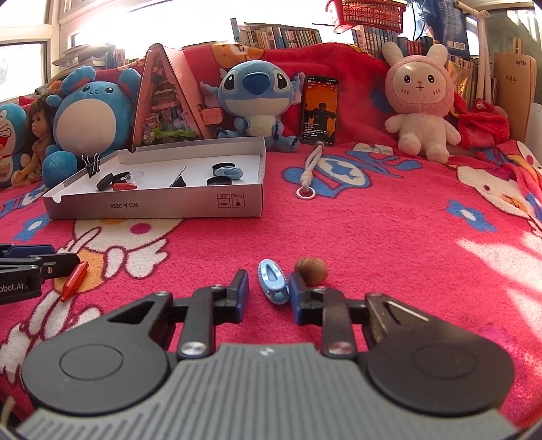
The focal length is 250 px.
> Does the spot at (134, 278) lie farther from the camera than the spot at (288, 220)?
No.
> Depth comparison between the spot at (328, 235) and the spot at (390, 67): which is farther? Tell me briefly.
The spot at (390, 67), it's more distant.
> Let me check the distance from the spot at (134, 287) to the spot at (328, 235). In inches, please. Tell me briefly.
That's roughly 6.6 inches.
> Give me the depth of the spot at (134, 287). In inches, please. Tell me briefly.
Somewhere near 6.6 inches.
> How far into the scene is the spot at (403, 82), counting from the camera (inches)? Tell me briefly.
It's roughly 17.0 inches from the lens.
> What's the range from the camera to the spot at (177, 310) (inches)? Tell me briefly.
3.3 inches from the camera.
